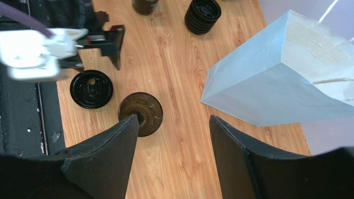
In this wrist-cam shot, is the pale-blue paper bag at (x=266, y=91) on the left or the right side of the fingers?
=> right
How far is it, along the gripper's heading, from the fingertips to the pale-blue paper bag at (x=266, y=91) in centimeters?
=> 14.6 centimetres
